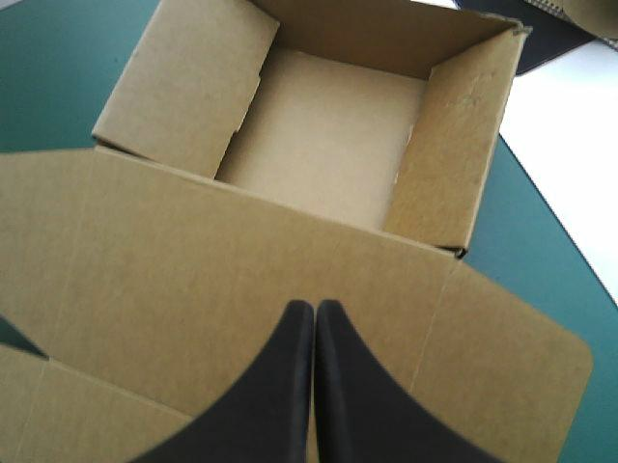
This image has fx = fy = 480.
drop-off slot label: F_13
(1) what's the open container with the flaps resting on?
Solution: a dark green surface
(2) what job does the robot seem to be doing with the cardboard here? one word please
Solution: folding
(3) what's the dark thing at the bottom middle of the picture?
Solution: it's the gripper's pair of dark fingers.
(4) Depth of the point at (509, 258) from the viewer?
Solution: 40.4 cm
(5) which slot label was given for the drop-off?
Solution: F_13
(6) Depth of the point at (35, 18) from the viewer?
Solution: 55.9 cm
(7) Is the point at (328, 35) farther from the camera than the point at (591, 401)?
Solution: yes
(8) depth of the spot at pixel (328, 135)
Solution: 45.5 cm
